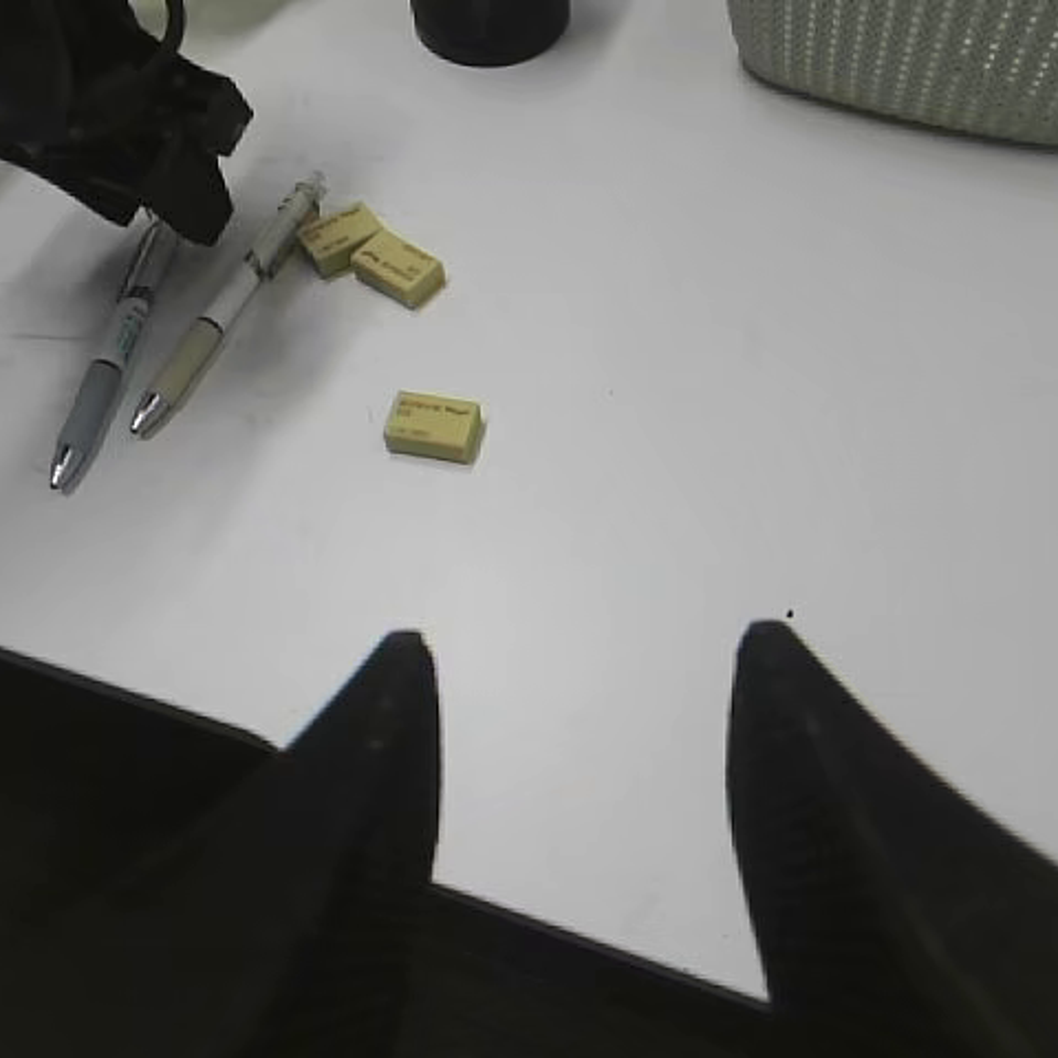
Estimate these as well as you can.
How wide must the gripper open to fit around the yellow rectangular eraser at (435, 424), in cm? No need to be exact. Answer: Around 2 centimeters, I'd say.
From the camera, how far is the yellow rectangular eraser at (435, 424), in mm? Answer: About 376 millimeters.
